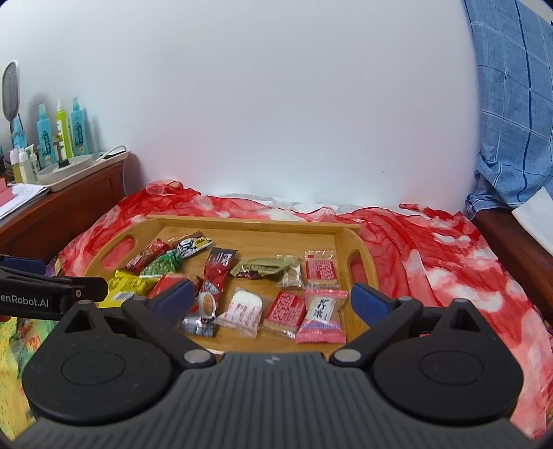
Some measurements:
Along the camera's viewing axis, the spot at pixel [476, 253] is 38 cm out.
Along the camera's viewing axis, the spot at pixel [227, 196] is 65 cm out.
Along the camera's viewing axis, the spot at pixel [440, 315] is 7 cm out.
Along the camera's viewing axis, the spot at pixel [78, 79] is 60 cm out.
Along the camera's viewing axis, the spot at pixel [479, 181] is 49 cm out.
